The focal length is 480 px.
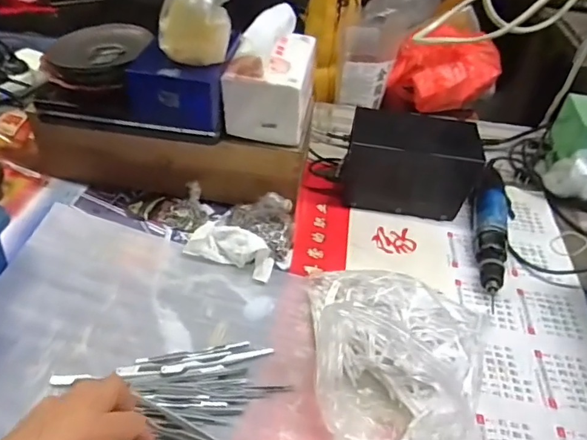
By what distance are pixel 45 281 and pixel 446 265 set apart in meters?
0.45

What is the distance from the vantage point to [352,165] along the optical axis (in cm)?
63.4

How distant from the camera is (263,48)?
509 mm

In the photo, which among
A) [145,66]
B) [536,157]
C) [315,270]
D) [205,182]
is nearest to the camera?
[145,66]

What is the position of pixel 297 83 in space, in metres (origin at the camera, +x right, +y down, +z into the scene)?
(0.005, -0.149, 0.521)

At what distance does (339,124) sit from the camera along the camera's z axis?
31.49 inches

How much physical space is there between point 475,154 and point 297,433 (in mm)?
382

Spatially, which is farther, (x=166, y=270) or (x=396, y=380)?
(x=166, y=270)

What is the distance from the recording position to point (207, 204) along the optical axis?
0.63 meters

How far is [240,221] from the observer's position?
574 mm

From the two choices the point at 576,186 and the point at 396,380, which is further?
the point at 576,186

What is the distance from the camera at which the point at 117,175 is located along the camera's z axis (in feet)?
2.11

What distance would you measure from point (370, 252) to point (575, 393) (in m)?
0.25

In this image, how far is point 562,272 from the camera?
0.58 metres

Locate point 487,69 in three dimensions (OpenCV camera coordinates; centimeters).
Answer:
(33.8, -26.2, 82.7)

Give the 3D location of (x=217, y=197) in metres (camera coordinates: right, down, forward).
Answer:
(-0.098, -0.030, 0.616)

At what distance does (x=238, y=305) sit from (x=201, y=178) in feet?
0.61

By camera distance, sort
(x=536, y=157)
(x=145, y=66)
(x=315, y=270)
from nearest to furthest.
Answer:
(x=145, y=66), (x=315, y=270), (x=536, y=157)

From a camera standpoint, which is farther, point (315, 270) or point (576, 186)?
point (576, 186)

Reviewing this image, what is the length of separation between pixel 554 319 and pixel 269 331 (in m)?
0.32

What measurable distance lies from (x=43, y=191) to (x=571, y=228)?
70.9 centimetres

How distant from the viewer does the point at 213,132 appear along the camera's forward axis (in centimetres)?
55.0

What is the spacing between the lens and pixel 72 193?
63.2cm
